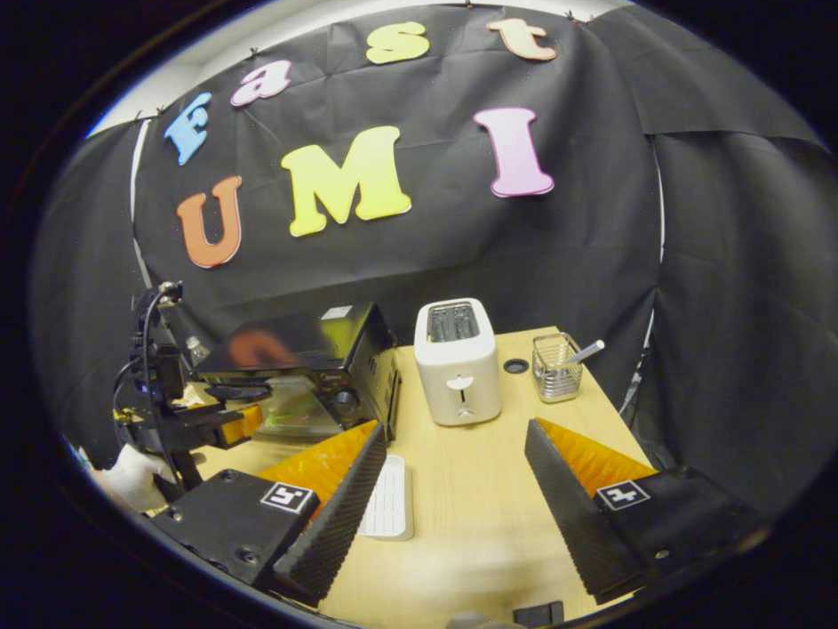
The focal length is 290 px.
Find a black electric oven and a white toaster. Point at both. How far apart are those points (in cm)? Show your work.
Black electric oven: pixel (299, 371), depth ≈ 33.6 cm
White toaster: pixel (456, 362), depth ≈ 38.4 cm
Difference across the image ≈ 20.8 cm
Depth difference = 38.4 - 33.6 = 4.8 cm
Total distance = √(difference across the image² + depth difference²) = √(20.8² + 4.8²) = 21.3 cm
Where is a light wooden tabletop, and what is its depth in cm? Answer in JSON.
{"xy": [485, 487], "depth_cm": 31.8}
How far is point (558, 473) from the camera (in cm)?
8.8
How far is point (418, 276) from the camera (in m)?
0.735
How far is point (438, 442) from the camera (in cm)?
41.0
